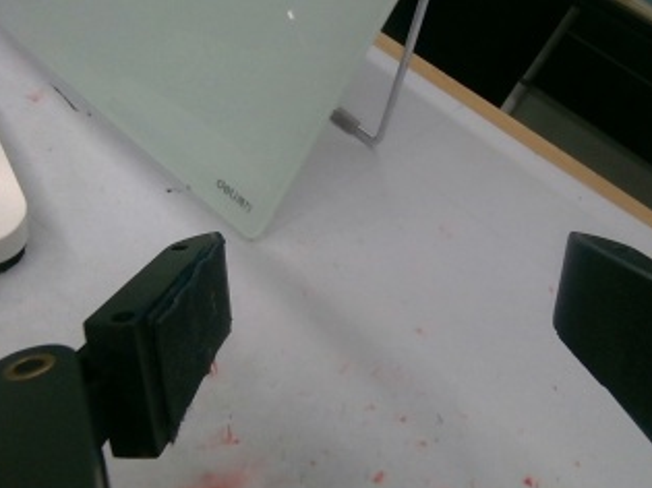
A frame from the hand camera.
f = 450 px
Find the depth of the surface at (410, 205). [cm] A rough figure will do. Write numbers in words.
Twenty-eight centimetres.
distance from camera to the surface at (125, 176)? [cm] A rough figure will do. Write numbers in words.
Twenty-two centimetres.
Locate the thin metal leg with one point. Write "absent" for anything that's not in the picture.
(394, 96)
